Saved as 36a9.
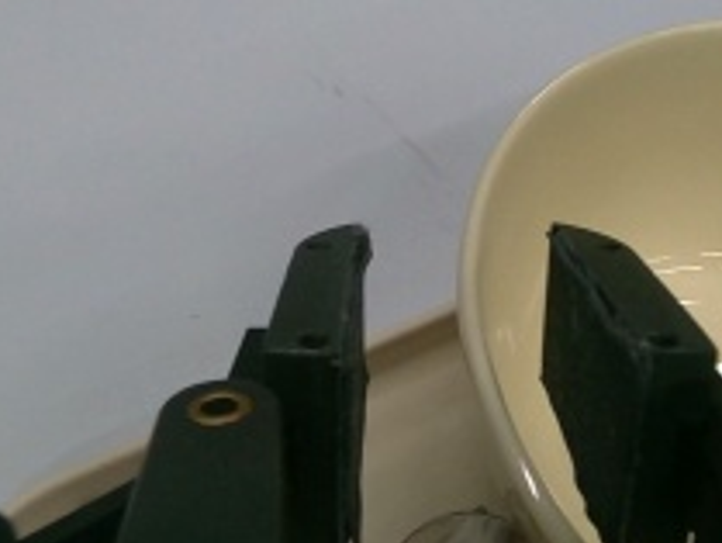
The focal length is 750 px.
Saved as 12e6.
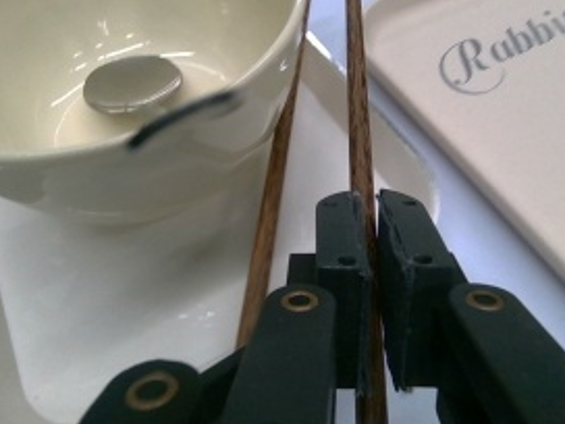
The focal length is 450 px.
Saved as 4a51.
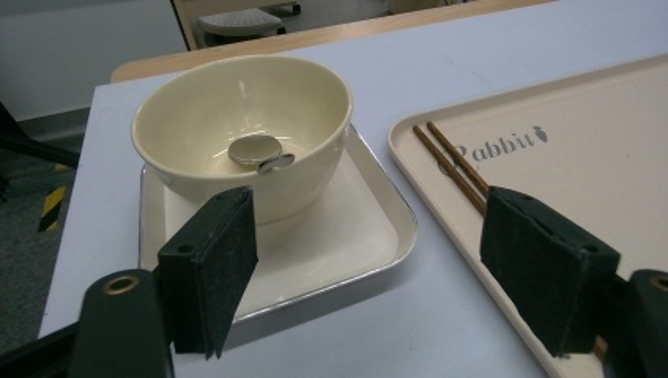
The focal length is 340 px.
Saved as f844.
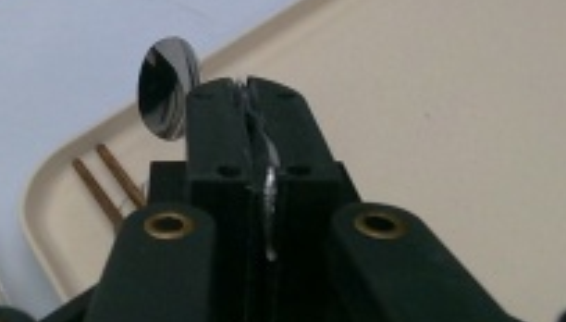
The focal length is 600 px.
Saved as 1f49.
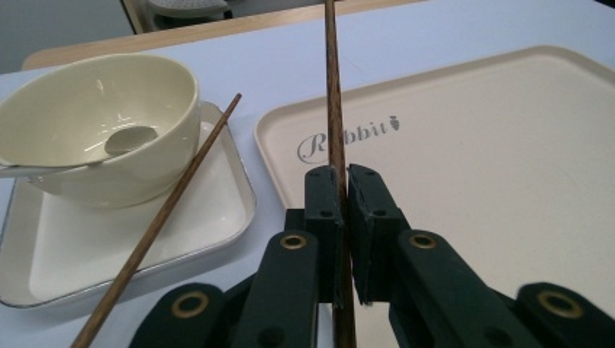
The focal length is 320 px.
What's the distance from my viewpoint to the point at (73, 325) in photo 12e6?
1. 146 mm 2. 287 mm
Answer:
1
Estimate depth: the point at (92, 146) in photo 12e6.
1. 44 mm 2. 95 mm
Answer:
2
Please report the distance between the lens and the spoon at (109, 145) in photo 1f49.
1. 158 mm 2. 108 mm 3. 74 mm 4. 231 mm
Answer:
4
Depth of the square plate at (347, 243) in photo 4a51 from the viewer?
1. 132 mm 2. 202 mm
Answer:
2
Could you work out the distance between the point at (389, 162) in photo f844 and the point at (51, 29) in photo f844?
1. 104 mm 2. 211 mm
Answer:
2
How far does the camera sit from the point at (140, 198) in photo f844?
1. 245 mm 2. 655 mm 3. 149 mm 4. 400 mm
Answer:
1
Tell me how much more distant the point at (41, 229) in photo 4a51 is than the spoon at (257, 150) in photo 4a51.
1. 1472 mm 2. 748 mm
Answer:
2
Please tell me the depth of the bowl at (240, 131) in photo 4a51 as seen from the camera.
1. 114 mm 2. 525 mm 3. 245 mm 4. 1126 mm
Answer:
3
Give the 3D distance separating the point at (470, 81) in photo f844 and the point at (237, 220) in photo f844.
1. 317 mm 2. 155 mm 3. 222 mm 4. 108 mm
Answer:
3
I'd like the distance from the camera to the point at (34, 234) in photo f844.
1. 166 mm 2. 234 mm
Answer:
2
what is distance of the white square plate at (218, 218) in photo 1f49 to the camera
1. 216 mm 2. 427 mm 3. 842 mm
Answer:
1
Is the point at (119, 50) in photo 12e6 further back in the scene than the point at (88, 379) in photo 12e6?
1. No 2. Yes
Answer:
2
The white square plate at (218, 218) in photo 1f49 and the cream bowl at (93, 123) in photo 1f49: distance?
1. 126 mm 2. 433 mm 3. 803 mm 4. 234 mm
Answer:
1
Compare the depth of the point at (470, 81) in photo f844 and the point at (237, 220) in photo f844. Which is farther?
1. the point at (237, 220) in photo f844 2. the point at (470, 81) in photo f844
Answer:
2
